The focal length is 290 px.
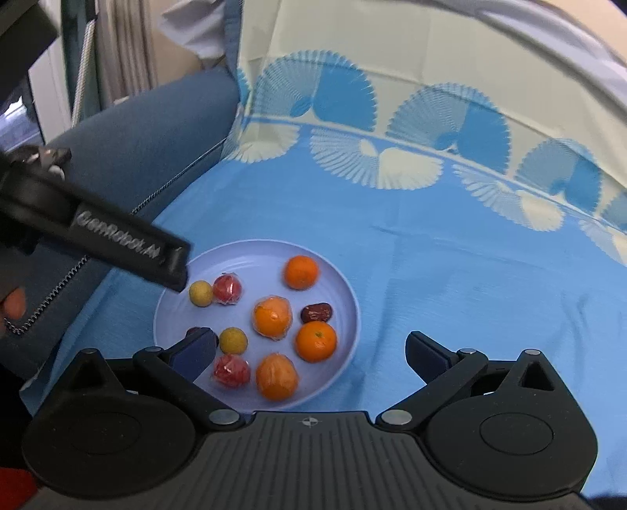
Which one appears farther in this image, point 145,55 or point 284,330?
point 145,55

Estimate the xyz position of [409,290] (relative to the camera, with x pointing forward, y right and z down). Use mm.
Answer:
(327, 113, 31)

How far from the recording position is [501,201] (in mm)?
471

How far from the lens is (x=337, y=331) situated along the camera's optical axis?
0.909 feet

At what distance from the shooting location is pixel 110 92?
1.976 ft

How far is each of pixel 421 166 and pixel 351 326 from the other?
1.305ft

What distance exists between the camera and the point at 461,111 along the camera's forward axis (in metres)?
0.481

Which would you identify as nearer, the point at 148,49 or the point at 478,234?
the point at 478,234

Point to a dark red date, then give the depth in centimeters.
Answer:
(316, 312), 28.1 centimeters

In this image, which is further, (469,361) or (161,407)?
(469,361)

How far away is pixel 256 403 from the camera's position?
8.67 inches

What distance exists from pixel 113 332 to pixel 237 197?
27.7 cm

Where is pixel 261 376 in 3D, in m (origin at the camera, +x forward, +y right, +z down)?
(0.225, -0.041, 0.092)

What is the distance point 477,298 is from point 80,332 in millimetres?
465

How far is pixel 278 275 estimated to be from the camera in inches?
12.78

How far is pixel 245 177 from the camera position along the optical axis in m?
0.490

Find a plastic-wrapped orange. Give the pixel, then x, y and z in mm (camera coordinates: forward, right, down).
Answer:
[273,317], at (258, -35, 48)

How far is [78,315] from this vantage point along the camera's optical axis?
0.254 m

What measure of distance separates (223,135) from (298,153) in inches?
6.16
